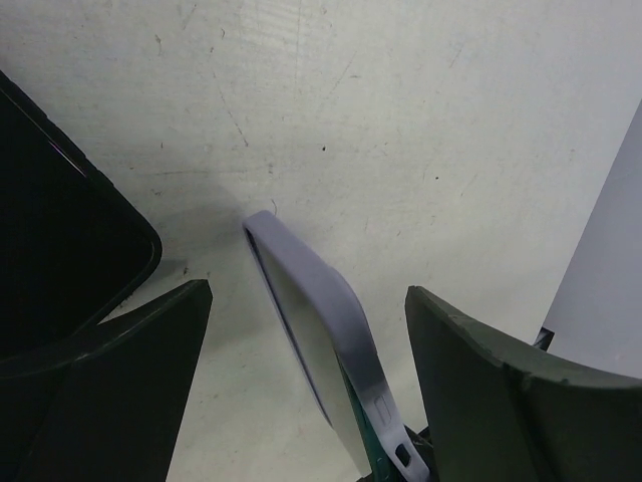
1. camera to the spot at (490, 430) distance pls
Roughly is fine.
74 millimeters
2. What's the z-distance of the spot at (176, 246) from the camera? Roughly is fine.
156 millimeters
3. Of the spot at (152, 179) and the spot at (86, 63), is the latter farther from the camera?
no
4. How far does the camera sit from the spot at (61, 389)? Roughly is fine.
66 millimeters
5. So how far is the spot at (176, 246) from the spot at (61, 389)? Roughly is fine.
95 millimeters
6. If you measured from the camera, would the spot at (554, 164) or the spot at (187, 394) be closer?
the spot at (187, 394)
